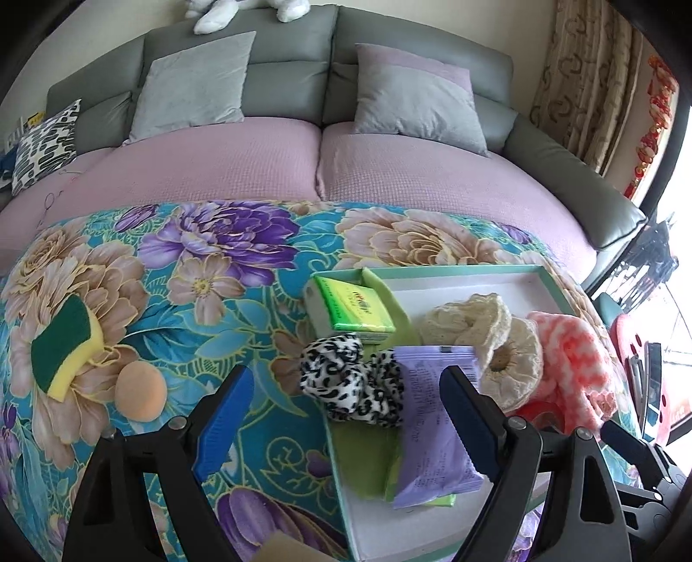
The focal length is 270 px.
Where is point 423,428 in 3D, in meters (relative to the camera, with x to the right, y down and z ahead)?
(0.044, 0.073, 0.131)

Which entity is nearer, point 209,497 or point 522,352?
point 209,497

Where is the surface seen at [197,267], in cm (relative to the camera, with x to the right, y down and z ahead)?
(-15.4, -3.2, 24.7)

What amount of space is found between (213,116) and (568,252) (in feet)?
3.341

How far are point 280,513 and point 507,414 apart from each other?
18.0 cm

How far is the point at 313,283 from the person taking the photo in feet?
0.617

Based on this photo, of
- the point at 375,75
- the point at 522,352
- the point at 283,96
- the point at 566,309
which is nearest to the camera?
the point at 522,352

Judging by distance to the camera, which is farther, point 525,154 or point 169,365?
point 525,154

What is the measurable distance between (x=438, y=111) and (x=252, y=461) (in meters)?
0.828

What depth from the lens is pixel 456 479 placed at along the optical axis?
4.72 inches

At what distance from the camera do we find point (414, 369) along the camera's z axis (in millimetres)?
145

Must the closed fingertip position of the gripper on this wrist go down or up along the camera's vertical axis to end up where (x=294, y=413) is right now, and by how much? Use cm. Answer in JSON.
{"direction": "down", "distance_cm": 4.8}

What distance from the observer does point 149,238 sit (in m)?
0.263

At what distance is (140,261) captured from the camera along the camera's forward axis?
24.0 centimetres

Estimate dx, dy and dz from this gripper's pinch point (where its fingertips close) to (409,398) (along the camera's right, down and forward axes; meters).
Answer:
(0.037, 0.023, 0.011)

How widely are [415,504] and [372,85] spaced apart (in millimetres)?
839

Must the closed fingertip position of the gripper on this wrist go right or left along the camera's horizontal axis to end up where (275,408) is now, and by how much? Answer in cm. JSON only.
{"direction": "left", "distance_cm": 5.0}

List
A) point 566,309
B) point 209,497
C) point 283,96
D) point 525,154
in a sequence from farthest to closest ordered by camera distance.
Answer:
point 525,154, point 283,96, point 566,309, point 209,497

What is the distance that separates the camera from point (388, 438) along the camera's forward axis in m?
0.164

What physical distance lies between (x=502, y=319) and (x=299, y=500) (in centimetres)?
19.1

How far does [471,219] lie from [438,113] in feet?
1.435

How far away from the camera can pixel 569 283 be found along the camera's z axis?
30.5 cm

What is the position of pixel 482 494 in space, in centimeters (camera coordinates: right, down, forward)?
(10.4, 15.0, 14.0)

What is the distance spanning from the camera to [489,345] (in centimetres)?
16.4

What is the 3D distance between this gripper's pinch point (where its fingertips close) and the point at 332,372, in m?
0.021

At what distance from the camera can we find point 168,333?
0.196 m

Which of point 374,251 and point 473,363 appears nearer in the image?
point 473,363
